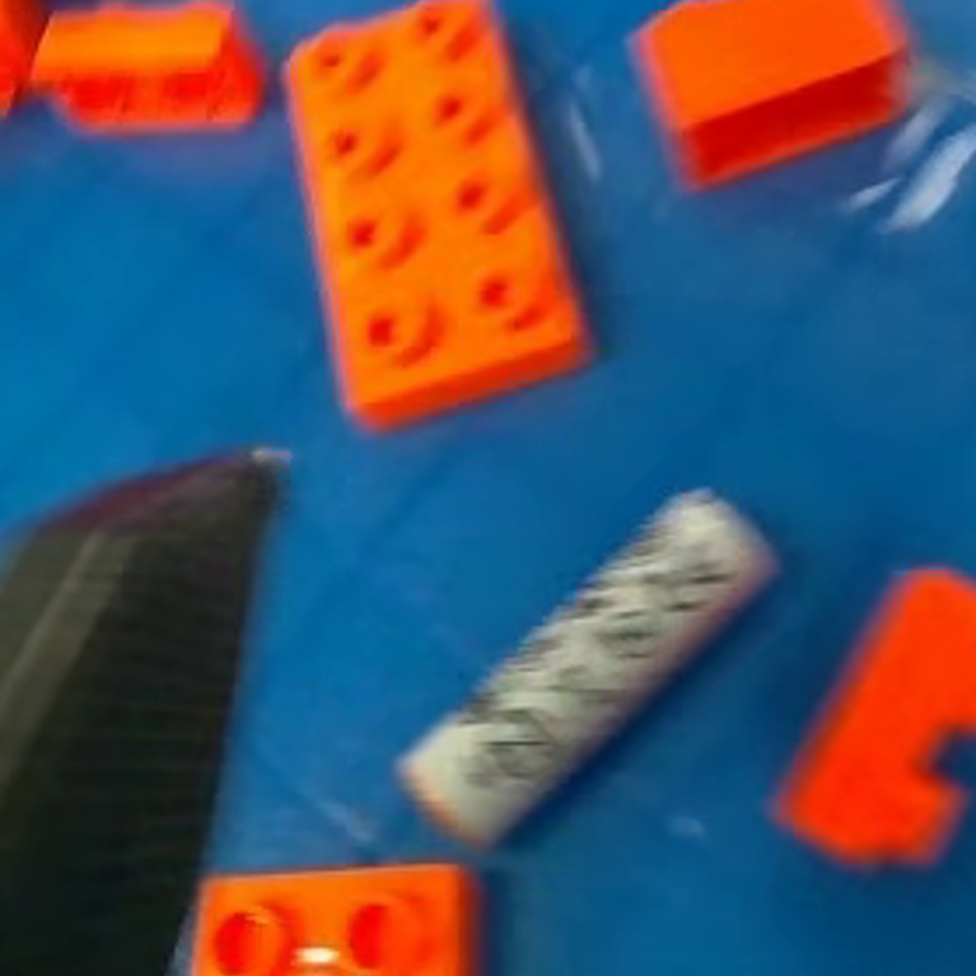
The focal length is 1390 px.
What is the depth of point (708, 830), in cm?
15.3
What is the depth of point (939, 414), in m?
0.169
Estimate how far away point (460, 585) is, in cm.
17.3
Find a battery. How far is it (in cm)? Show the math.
Position in the image: (592, 662)
Endpoints: (431, 820), (744, 519)
Size in pixels = sqrt((744 - 431)**2 + (820 - 519)**2) = 434 px
Real size ~ 5.0 cm
Distance from the camera = focal length * real size / size in pixels = 1390 * 5.0 / 434 = 16.0 cm
